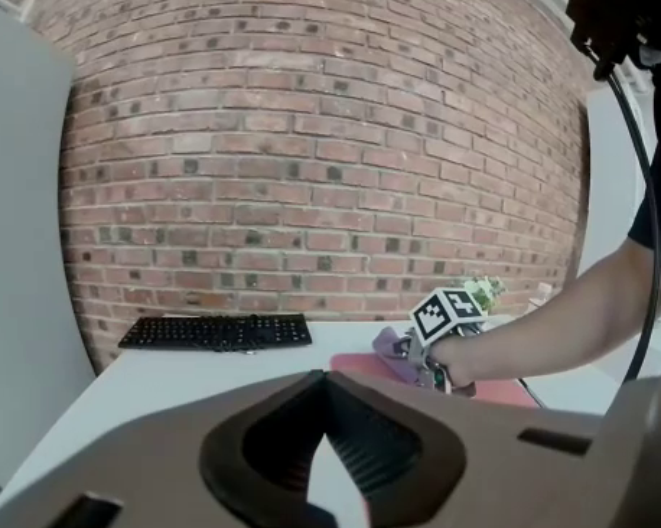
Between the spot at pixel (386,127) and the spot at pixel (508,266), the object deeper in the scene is the spot at pixel (508,266).
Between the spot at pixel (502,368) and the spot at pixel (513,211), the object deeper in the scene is the spot at pixel (513,211).
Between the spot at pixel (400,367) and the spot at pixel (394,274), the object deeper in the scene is the spot at pixel (394,274).
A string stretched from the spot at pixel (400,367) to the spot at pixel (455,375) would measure 11.6 cm.
